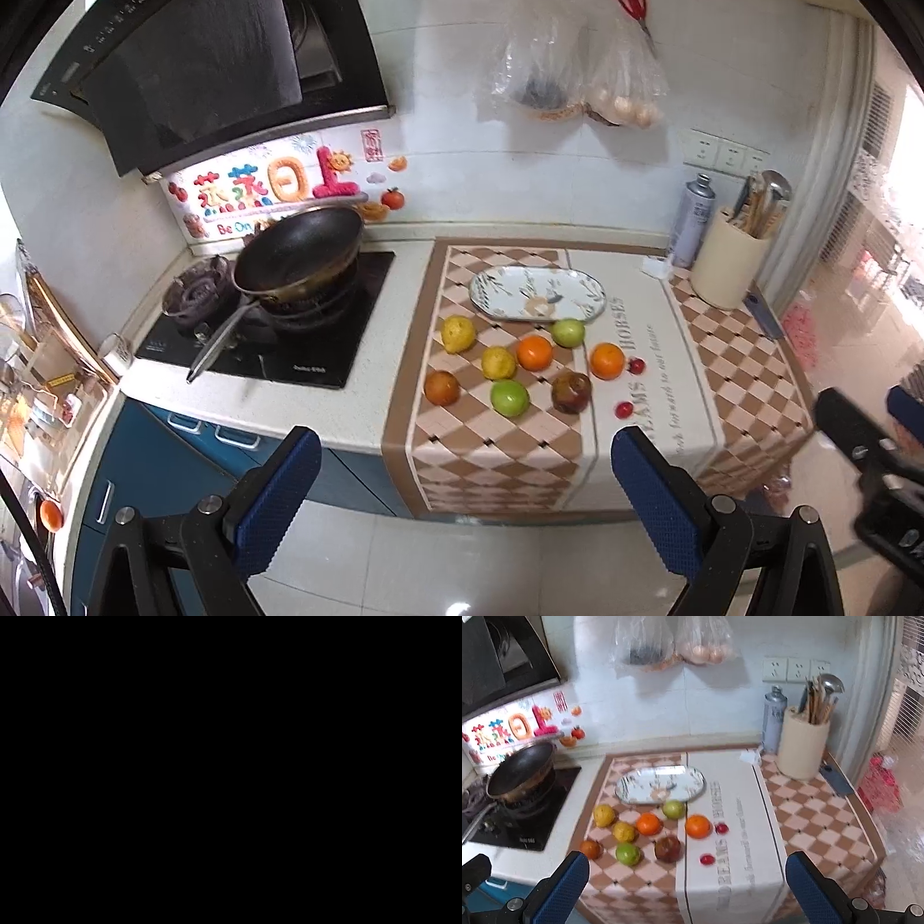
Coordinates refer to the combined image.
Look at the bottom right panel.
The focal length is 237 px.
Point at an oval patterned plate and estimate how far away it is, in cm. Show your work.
Pixel: (660, 785)
Endpoints: (615, 788), (705, 781)
Size in the image = √((705 - 615)² + (788 - 781)²) = 90 px
Actual size ≈ 28.3 cm
Depth = focal length × actual size / size in the image = 237 × 28.3 / 90 = 74.5 cm
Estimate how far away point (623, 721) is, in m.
0.833
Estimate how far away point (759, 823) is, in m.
0.604
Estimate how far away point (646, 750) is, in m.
0.906
